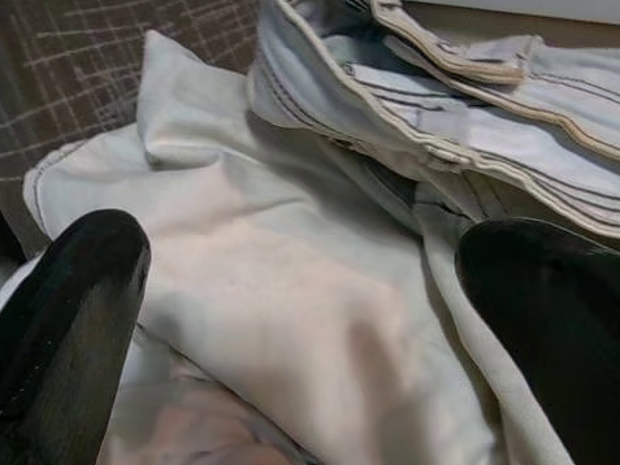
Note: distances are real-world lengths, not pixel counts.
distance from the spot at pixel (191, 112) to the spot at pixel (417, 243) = 12 centimetres
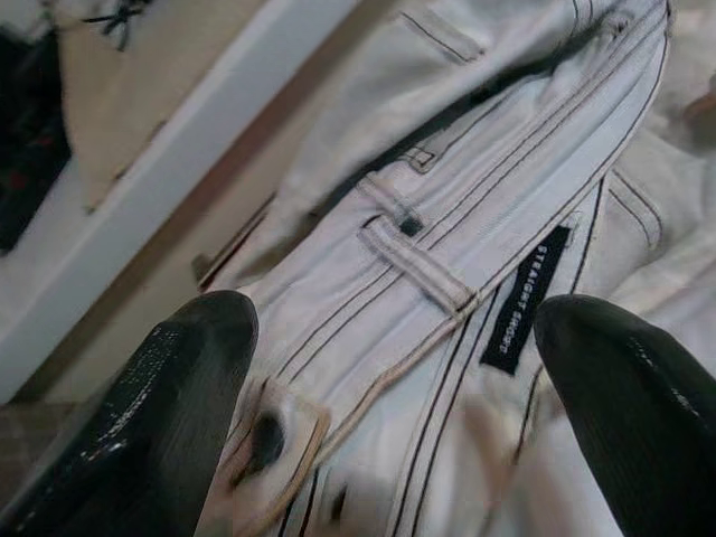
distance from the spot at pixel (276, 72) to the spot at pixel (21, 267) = 29 centimetres
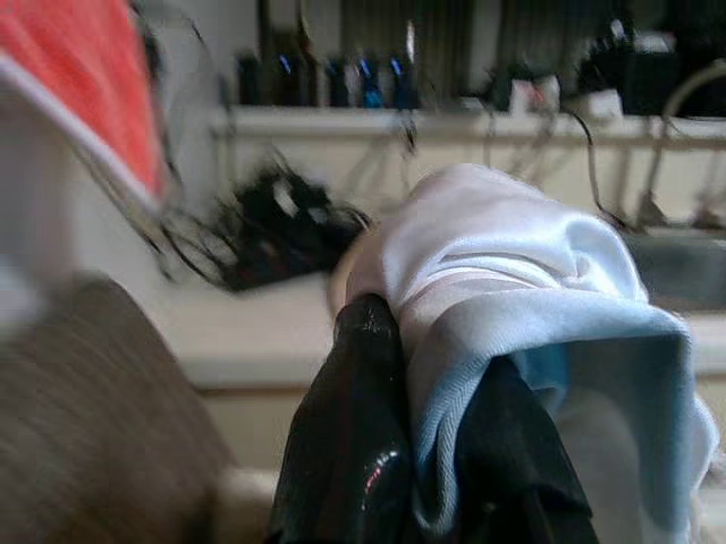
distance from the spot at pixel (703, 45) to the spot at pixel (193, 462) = 107 centimetres
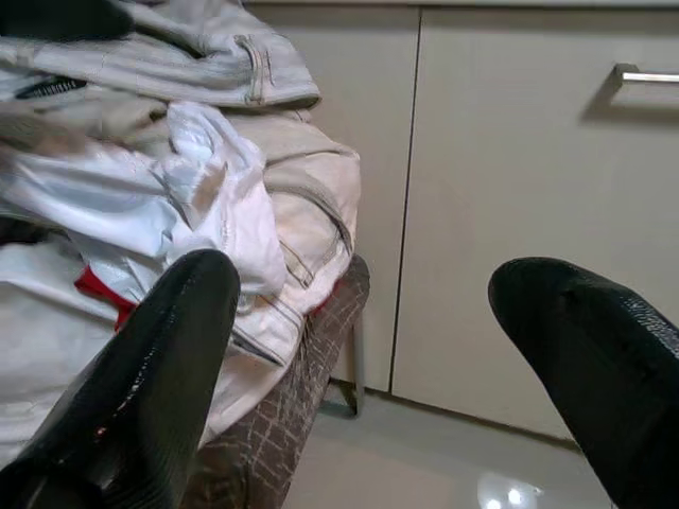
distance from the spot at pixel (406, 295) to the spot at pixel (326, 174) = 37 centimetres
